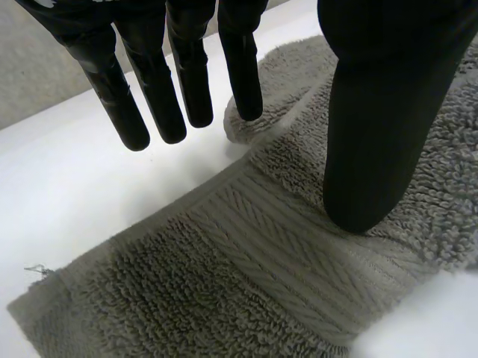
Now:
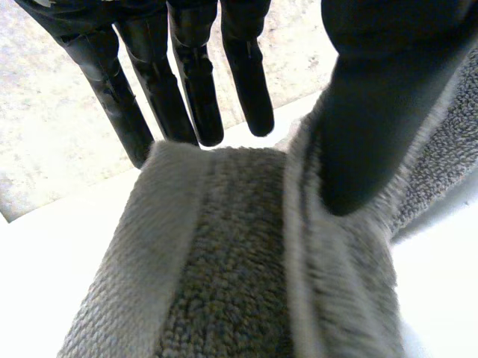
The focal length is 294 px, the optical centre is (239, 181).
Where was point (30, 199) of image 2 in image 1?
out of view
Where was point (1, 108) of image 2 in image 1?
out of view
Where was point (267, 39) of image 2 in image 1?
out of view
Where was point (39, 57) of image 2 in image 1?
out of view
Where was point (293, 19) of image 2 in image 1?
out of view
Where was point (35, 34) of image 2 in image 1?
out of view
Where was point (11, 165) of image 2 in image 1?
out of view
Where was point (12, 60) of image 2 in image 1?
out of view
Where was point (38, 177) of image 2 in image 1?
out of view
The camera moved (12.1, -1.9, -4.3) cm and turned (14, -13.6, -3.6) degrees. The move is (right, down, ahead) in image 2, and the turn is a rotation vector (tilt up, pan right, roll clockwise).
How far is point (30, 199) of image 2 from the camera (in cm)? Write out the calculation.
Same point in image 1: out of view, so can't triangulate
Depth by eye ≈ 64.7 cm
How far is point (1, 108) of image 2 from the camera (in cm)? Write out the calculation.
Same point in image 1: out of view, so can't triangulate
Depth by eye ≈ 58.5 cm
